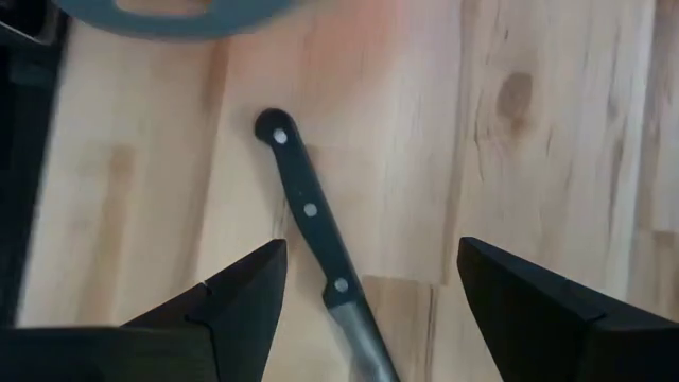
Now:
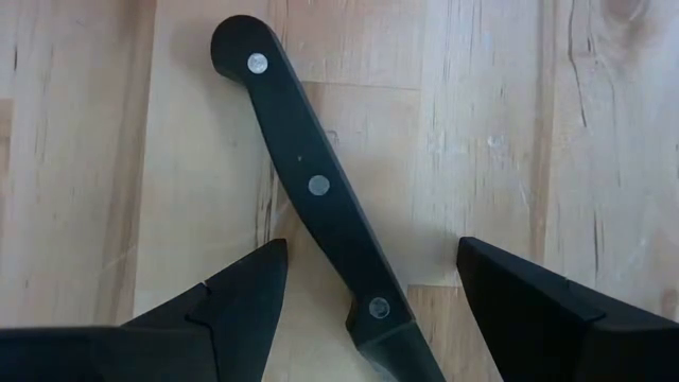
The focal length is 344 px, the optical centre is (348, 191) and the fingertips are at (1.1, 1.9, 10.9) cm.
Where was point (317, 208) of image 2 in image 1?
[309, 223]
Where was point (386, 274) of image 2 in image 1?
[347, 265]
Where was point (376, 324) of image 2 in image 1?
[339, 295]
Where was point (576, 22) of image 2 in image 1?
[480, 118]
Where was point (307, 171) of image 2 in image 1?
[304, 200]
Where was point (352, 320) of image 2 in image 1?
[325, 292]
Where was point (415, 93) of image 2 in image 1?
[375, 157]
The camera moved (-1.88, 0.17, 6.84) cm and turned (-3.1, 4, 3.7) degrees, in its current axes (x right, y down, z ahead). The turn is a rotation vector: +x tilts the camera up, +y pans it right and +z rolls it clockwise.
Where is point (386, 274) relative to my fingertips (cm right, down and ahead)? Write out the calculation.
In image 1: (347, 265)
Lens distortion: small
With the camera's turn undone = (347, 265) rotated by (3.1, -4, -3.7) degrees = (327, 247)
Parallax in x = 327 − 386 = -59 px
Pixels from centre = 327 − 348 = -21 px
Depth = (focal length × move right − pixels from centre × move ahead) / parallax = (344 × (-1.88) − (-21) × 6.84) / (-59) = (-646.72 − (-143.64)) / (-59) = -503.08 / (-59) = 8.5 cm
Right of the camera = (x − centre x) × depth / focal length = (386 − 348) × 8.5 / 344 = 0.9 cm
Down from the camera = (y − centre y) × depth / focal length = (274 − 191) × 8.5 / 344 = 2.1 cm
Offset = (right, down, depth) − fingertips = (0.9, 2.1, 8.5) − (1.1, 1.9, 10.9) = (-0.2, 0.2, -2.4) cm
Between the fingers? yes
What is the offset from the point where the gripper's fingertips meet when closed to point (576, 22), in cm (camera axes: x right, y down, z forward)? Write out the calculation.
In image 1: (480, 118)
Lens distortion: small
With the camera's turn undone = (480, 118) rotated by (3.1, -4, -3.7) degrees = (449, 93)
Parallax in x = 449 − 576 = -127 px
Pixels from centre = 449 − 348 = 101 px
Depth = (focal length × move right − pixels from centre × move ahead) / parallax = (344 × (-1.88) − 101 × 6.84) / (-127) = (-646.72 − 690.84) / (-127) = -1337.56 / (-127) = 10.5 cm
Right of the camera = (x − centre x) × depth / focal length = (576 − 348) × 10.5 / 344 = 7.0 cm
Down from the camera = (y − centre y) × depth / focal length = (22 − 191) × 10.5 / 344 = -5.2 cm
Offset = (right, down, depth) − fingertips = (7.0, -5.2, 10.5) − (1.1, 1.9, 10.9) = (5.9, -7.1, -0.4) cm
Between the fingers? no
